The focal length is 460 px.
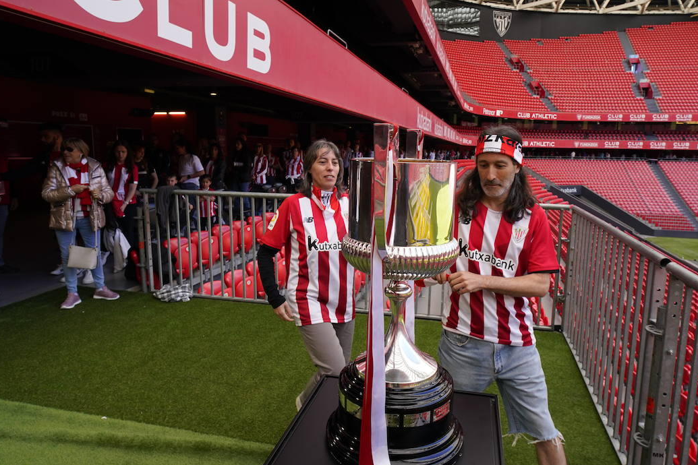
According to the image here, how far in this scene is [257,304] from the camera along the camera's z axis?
4734 millimetres

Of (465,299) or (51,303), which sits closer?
(465,299)

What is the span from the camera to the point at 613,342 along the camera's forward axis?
265 cm

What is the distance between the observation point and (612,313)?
268 cm

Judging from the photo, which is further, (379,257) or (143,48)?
(143,48)

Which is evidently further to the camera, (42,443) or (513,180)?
(42,443)

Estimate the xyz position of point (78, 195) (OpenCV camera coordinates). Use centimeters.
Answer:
(-248, -34, 433)

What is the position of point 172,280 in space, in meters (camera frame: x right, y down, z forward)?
(-1.83, 0.49, 4.88)

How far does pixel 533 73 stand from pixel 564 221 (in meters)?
29.9

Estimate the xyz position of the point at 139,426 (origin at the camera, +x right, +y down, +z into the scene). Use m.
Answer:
(-1.16, 1.09, 2.67)

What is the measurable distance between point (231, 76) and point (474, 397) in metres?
2.64

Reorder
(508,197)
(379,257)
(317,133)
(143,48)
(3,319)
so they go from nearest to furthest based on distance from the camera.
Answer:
(379,257), (508,197), (143,48), (3,319), (317,133)

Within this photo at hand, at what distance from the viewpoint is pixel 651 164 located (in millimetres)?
24932

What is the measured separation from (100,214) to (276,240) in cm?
297

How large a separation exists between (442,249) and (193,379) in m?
2.73

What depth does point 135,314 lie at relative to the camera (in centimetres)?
436

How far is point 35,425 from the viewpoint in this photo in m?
2.66

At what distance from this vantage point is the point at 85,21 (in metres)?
1.87

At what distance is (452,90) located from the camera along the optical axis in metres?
16.1

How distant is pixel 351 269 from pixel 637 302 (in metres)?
1.47

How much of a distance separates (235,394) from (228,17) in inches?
96.0

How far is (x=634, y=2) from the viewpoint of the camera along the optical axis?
93.9ft

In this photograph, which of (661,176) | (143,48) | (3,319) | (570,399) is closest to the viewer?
(143,48)
